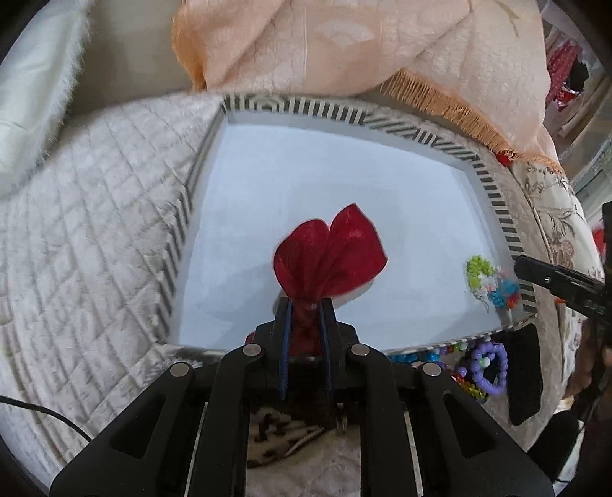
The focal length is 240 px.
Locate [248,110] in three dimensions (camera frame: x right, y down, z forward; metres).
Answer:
(-0.059, -0.152, 0.218)

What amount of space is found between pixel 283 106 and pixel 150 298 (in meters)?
0.22

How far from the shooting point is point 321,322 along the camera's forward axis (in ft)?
0.32

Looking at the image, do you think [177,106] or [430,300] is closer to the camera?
[430,300]

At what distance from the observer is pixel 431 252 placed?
0.630 feet

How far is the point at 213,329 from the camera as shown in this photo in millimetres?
138

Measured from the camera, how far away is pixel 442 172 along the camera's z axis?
0.25 metres

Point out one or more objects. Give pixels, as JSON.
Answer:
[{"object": "quilted bed", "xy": [95, 198]}, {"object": "red pouch", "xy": [331, 252]}, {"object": "bracelet", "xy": [487, 281]}]

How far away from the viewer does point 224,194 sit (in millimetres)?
181

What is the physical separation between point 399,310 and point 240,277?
4.66 inches

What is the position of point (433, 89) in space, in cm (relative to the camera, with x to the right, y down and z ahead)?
(19.9, -24.6, 25.5)

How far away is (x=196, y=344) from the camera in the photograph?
13.1cm

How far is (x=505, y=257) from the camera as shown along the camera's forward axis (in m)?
0.20

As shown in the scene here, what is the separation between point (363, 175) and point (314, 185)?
0.05m

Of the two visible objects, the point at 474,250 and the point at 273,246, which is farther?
the point at 474,250

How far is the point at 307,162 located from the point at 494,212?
240mm

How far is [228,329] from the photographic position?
140 millimetres
